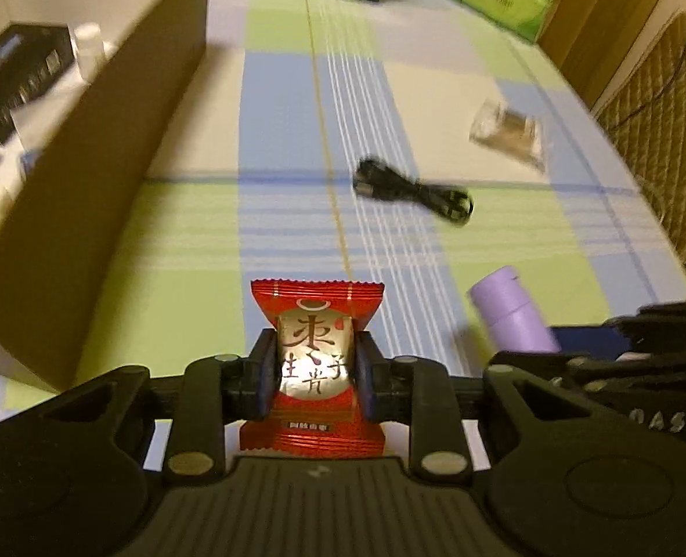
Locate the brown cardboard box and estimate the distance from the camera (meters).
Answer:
(97, 191), 0.198 meters

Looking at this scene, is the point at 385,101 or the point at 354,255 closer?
the point at 354,255

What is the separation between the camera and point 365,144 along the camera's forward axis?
0.342 metres

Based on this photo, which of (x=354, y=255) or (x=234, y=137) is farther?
(x=234, y=137)

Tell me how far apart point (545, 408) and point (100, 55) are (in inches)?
15.84

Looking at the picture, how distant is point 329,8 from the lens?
455 millimetres

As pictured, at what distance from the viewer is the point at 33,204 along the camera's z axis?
13.4 cm

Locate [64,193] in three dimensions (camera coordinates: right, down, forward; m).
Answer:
(-0.123, -0.035, 0.159)

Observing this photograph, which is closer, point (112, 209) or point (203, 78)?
point (112, 209)

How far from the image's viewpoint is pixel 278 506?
55 millimetres

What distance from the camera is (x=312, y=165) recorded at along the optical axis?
1.043 ft

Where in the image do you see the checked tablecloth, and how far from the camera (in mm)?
[271, 116], 335 mm

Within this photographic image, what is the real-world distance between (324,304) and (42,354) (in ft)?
0.433

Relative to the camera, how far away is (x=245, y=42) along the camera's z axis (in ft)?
1.257

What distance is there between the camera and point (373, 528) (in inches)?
2.01

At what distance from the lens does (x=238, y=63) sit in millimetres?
363

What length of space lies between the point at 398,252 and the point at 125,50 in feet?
0.702

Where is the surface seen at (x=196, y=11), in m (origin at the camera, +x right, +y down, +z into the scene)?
(-0.118, -0.214, 0.287)

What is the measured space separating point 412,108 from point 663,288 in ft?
1.023

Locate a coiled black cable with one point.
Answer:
(414, 193)

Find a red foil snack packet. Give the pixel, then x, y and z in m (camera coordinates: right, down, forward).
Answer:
(317, 365), at (-0.008, 0.027, 0.133)
